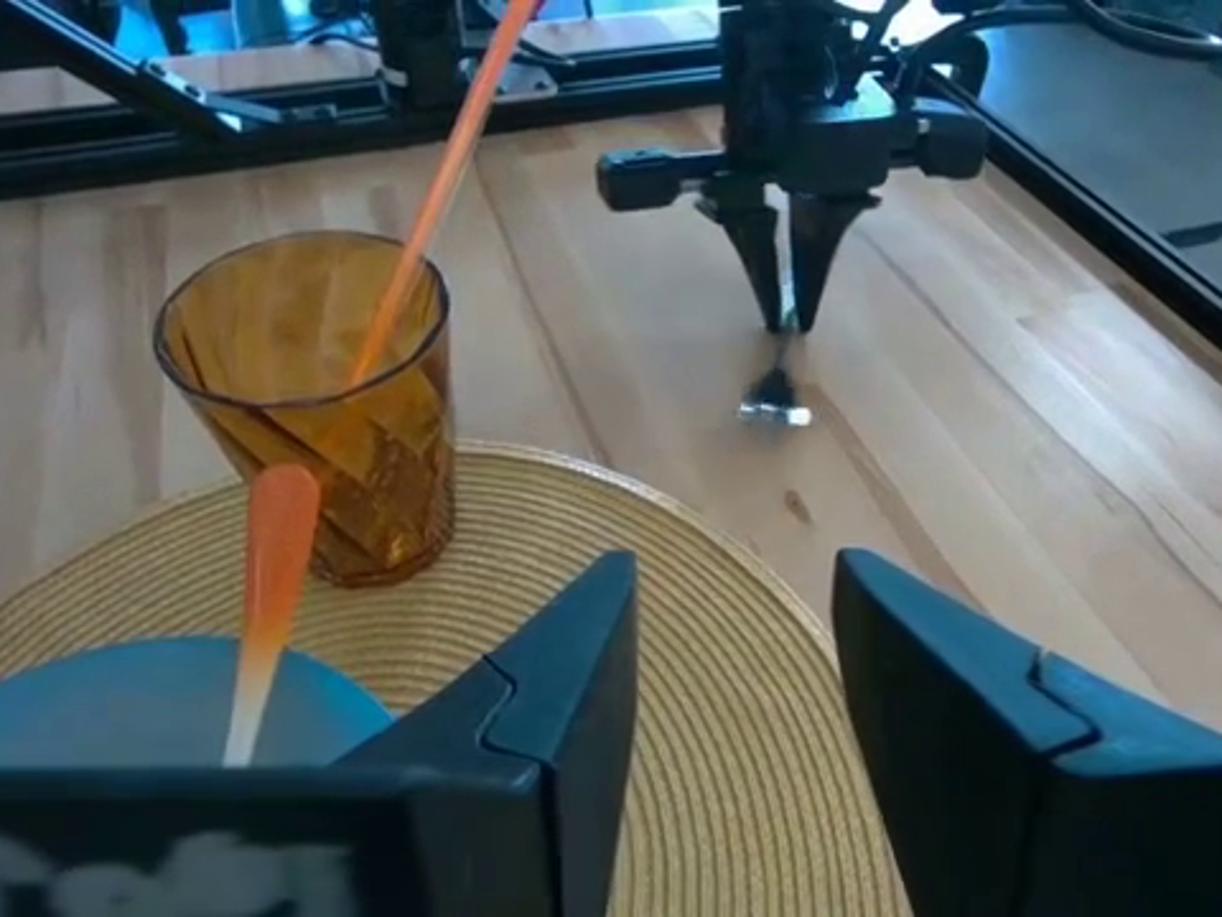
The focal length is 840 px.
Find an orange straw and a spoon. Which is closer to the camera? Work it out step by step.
Orange straw: pixel (479, 100), depth ≈ 26.5 cm
Spoon: pixel (286, 492), depth ≈ 21.9 cm
Compare the depths: 21.9 < 26.5
Answer: spoon
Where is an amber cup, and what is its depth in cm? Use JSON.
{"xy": [263, 319], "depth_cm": 28.7}
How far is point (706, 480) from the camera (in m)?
0.375
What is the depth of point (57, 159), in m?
0.498
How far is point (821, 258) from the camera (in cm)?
42.4
